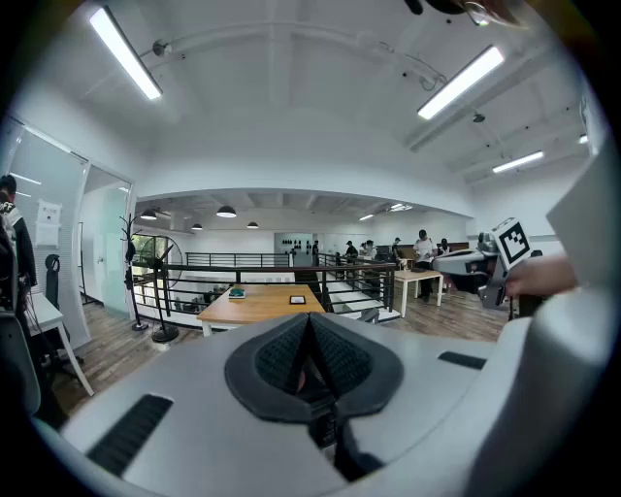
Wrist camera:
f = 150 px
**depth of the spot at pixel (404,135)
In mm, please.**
2312 mm

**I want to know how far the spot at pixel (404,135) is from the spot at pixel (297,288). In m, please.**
3.620 m

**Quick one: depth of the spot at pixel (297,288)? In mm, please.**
1819 mm

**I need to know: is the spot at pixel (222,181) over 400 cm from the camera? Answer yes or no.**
no

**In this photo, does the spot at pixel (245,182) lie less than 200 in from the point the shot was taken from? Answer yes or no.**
yes

